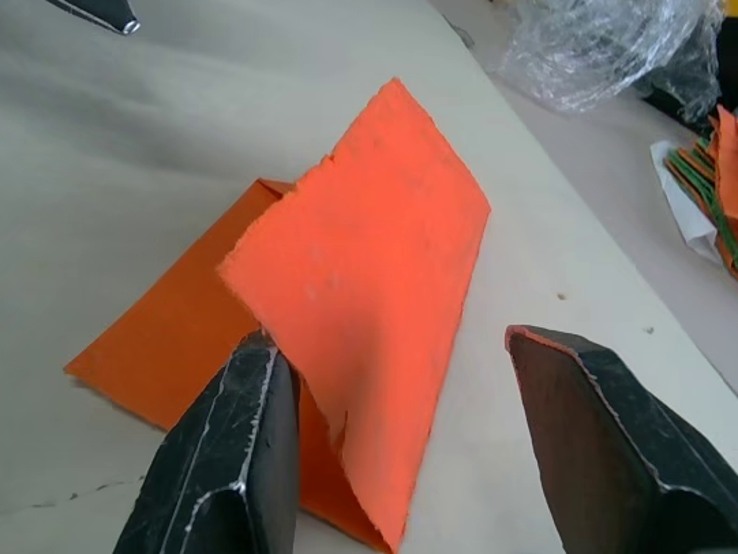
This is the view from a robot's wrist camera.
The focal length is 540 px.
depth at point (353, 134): 0.130 metres.
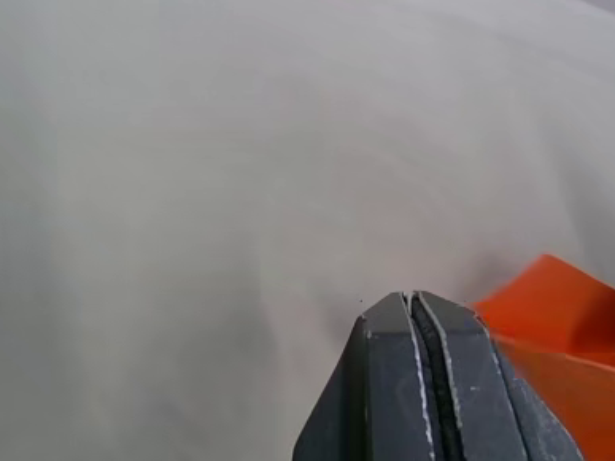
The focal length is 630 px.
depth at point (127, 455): 0.123 metres.
